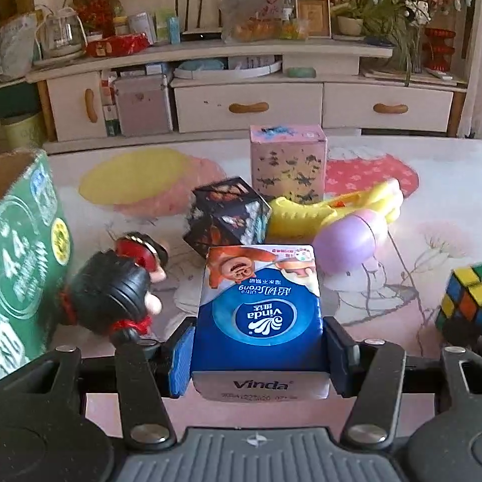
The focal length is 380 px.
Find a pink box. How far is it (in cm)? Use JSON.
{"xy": [287, 164], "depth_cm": 33.6}
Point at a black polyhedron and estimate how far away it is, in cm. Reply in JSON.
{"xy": [227, 217], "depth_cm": 26.1}
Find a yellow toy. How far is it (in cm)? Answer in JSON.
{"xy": [331, 212], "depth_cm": 29.2}
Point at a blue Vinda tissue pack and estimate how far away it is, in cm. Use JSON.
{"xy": [259, 314], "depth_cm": 13.4}
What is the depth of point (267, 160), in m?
0.332
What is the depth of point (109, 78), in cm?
120.0
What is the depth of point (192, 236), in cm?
27.8
